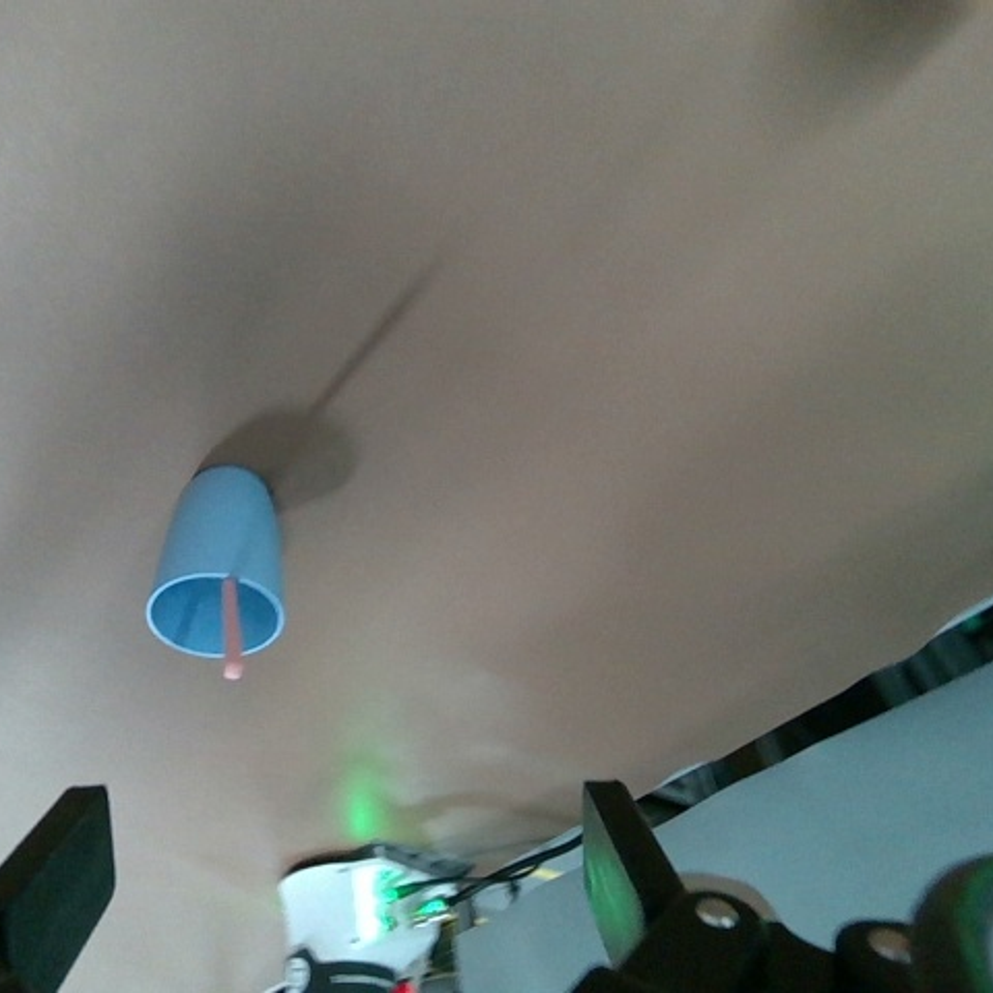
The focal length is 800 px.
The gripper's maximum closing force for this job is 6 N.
<question>How wide does the hand have to open to take the cup at pixel (222, 543)? No need to be exact.</question>
<answer>The cup at pixel (222, 543): about 3 inches.</answer>
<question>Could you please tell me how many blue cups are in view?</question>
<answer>One blue cup</answer>
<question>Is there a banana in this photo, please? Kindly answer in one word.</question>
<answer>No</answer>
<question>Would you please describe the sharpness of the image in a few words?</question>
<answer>Somewhat soft and grainy</answer>
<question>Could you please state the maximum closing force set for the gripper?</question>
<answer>6 N</answer>
